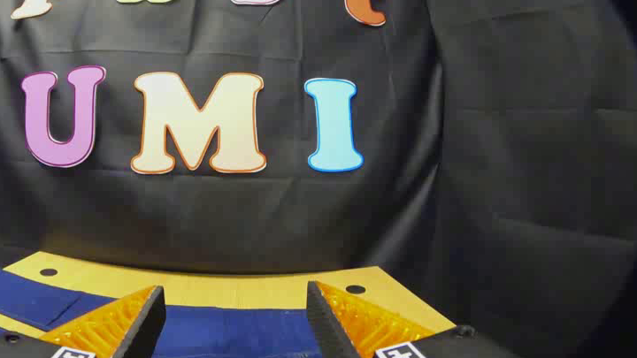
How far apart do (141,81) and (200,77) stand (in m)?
0.17

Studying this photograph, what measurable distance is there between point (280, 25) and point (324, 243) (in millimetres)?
761

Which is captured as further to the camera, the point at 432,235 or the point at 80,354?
the point at 432,235

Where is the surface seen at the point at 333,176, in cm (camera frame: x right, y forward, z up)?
(4.3, 82.4, 0.8)

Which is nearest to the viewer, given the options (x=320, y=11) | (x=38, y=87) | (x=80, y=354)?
(x=80, y=354)

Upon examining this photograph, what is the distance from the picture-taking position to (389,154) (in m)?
0.86

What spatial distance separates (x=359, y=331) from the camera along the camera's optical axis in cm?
10.5

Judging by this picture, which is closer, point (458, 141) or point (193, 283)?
point (193, 283)

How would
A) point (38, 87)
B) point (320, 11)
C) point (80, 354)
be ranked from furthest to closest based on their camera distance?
point (320, 11), point (38, 87), point (80, 354)

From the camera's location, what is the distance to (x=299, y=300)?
0.64m

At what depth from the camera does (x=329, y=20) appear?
2.647 feet

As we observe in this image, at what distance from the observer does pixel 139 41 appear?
0.60 m

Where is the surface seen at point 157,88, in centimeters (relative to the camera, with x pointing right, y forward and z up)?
(-42.0, 63.7, 27.9)

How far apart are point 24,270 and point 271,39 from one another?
1.06 meters

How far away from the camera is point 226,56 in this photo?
0.70 m

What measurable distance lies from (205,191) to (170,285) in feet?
0.99

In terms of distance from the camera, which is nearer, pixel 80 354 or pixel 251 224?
pixel 80 354

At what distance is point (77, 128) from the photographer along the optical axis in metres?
0.56

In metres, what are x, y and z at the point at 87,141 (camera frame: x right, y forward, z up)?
(-0.620, 0.578, 0.111)

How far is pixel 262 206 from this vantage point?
766mm

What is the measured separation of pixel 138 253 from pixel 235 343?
45.8 cm

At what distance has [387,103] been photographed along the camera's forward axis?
86.7cm

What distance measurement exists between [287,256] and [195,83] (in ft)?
2.02
